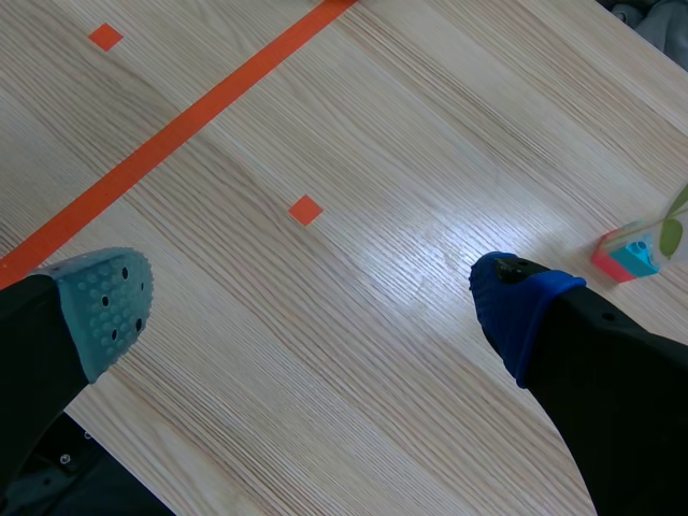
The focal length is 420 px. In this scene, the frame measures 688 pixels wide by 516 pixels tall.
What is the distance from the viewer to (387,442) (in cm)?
29.9

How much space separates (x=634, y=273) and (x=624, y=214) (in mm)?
69

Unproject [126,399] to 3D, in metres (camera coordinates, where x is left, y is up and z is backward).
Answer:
(0.149, -0.096, -0.276)

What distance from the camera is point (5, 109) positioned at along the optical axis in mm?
311

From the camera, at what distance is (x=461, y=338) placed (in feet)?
1.076

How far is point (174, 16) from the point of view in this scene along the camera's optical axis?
0.356 m

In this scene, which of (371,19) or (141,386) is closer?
(141,386)

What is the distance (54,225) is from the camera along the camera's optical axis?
0.296 metres

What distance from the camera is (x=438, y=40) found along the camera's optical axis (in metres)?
0.398

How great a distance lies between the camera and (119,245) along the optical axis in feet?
0.985

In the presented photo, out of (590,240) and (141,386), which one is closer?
(141,386)

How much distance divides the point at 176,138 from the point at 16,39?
0.486 feet

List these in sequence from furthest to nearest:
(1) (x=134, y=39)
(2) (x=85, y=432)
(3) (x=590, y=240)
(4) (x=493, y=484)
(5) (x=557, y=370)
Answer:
(3) (x=590, y=240), (1) (x=134, y=39), (4) (x=493, y=484), (2) (x=85, y=432), (5) (x=557, y=370)

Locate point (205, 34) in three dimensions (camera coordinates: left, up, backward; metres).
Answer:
(0.124, 0.189, -0.356)

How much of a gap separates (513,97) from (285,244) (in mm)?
260

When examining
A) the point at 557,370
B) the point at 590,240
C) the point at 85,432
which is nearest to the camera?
the point at 557,370

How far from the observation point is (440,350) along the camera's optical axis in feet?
1.057

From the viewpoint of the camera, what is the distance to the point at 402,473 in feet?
0.967

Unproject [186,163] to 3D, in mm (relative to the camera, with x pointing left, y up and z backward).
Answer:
(127, 71, -325)

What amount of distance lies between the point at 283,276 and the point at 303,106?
0.148 m

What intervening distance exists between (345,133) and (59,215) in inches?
8.87

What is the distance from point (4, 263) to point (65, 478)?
0.923 feet

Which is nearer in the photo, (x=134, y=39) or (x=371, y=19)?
(x=134, y=39)
